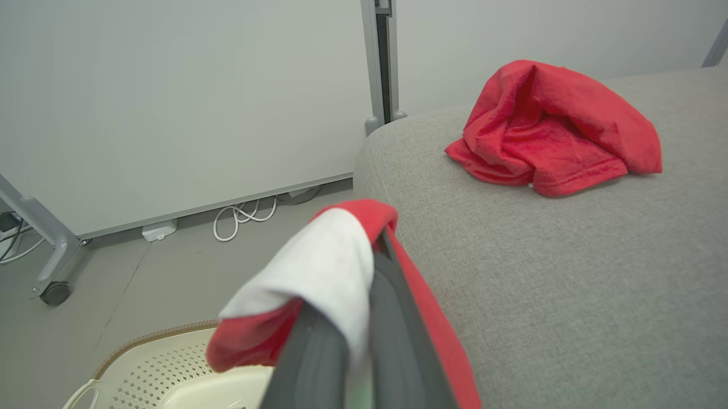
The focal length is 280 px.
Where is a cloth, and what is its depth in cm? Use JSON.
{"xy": [557, 137], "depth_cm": 25.9}
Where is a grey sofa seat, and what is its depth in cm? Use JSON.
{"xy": [577, 280], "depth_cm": 20.3}
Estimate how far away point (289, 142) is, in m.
0.751
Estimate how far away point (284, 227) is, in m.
0.826
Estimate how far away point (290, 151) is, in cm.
76.9
